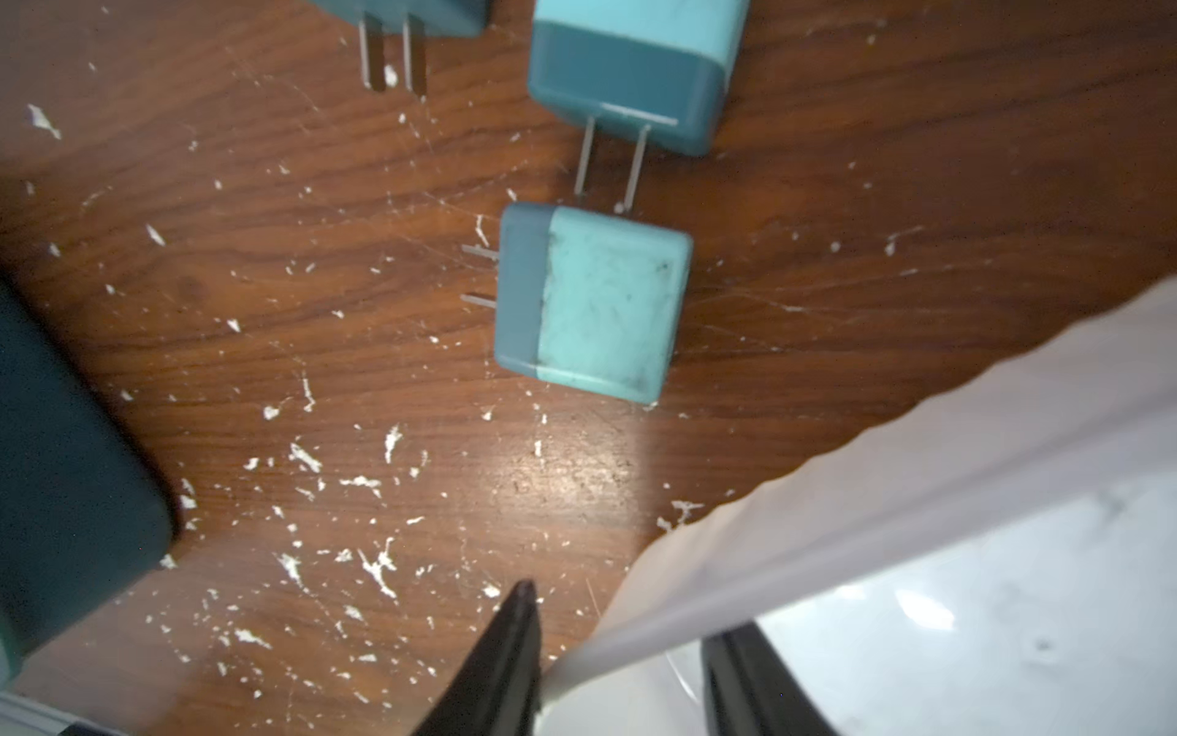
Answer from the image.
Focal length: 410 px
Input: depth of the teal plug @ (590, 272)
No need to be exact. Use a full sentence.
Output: The teal plug @ (590, 272) has a depth from the camera of 4 inches.
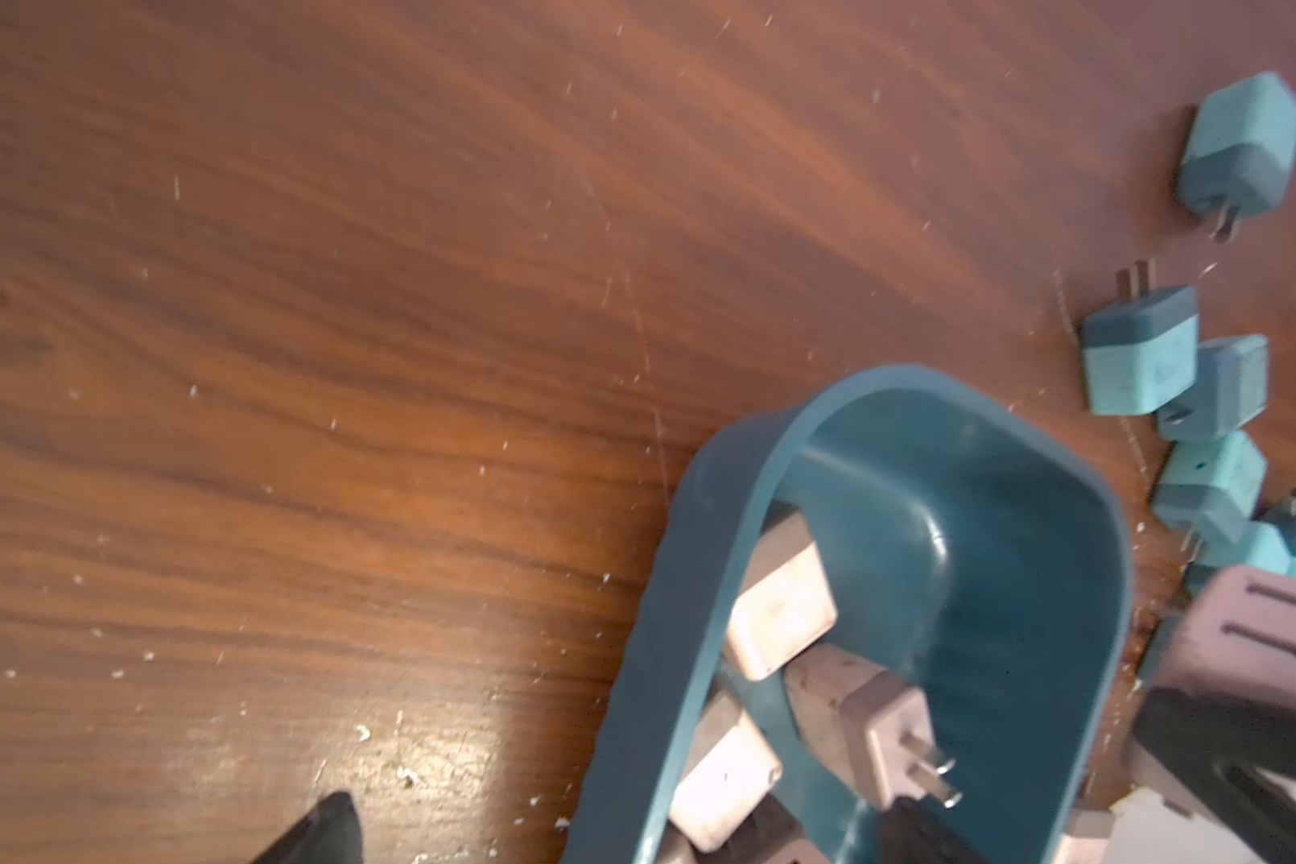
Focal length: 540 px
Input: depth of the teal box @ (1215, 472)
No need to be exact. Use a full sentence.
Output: The teal box @ (1215, 472) has a depth from the camera of 11 inches.
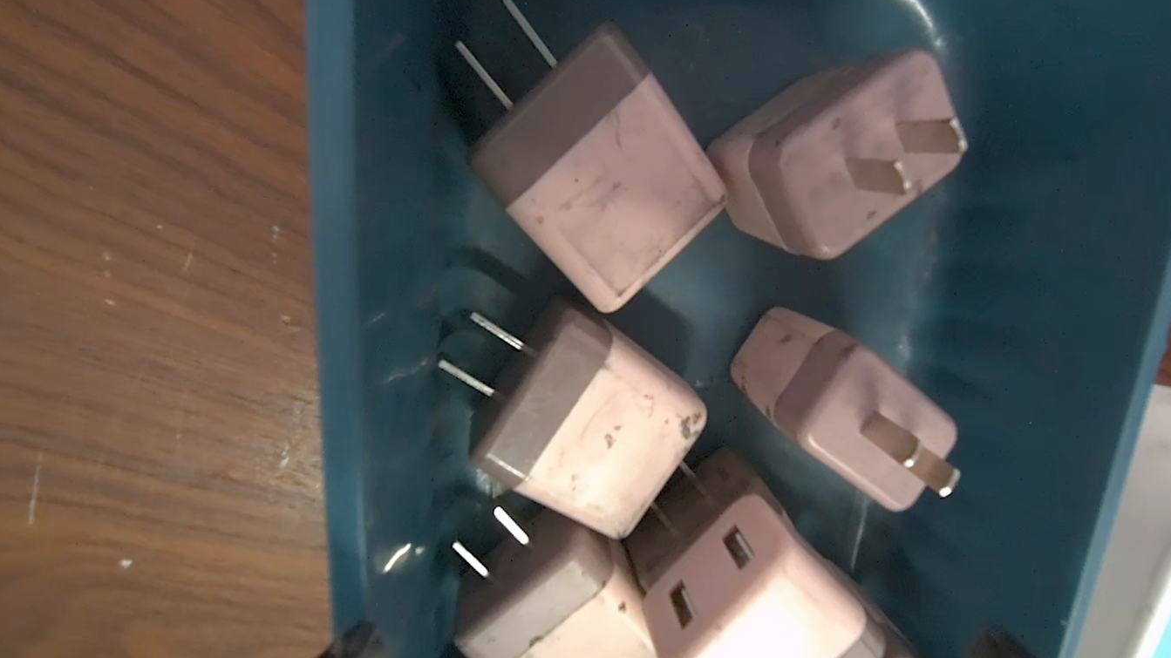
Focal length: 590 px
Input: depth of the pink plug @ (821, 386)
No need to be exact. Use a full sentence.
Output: The pink plug @ (821, 386) has a depth from the camera of 5 inches.
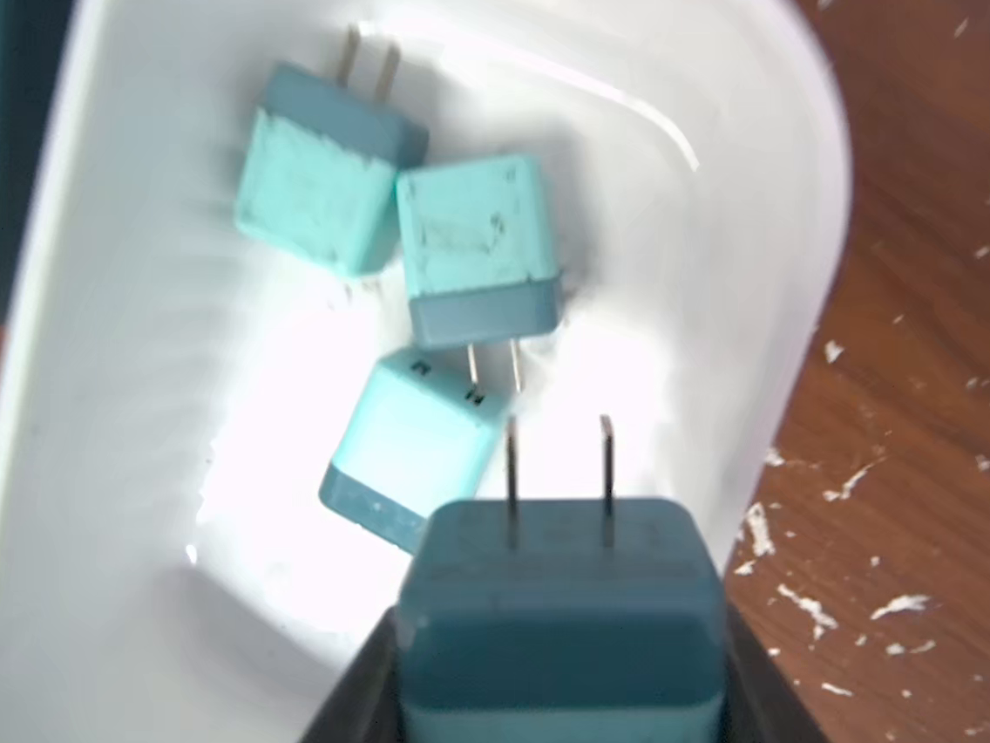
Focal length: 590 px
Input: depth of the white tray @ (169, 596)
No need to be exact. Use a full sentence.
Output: The white tray @ (169, 596) has a depth from the camera of 8 inches.
